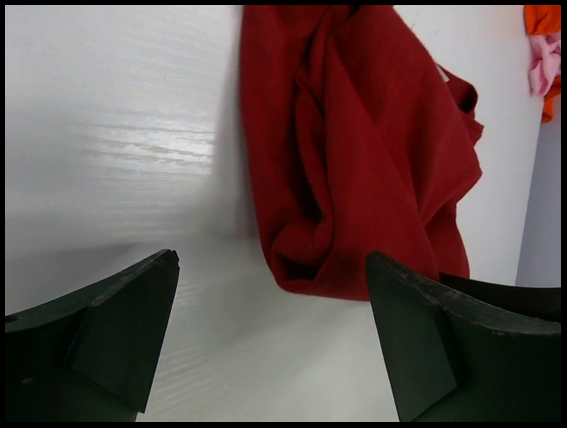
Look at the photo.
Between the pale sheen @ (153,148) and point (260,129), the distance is 5.7 cm.
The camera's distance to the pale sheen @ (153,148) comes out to 15.8 cm.
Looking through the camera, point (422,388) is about 9.0 cm away.
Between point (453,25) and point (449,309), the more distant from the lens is point (453,25).
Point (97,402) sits 8.7 cm from the camera.
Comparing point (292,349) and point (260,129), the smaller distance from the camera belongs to point (260,129).
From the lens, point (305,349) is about 25.3 cm away.
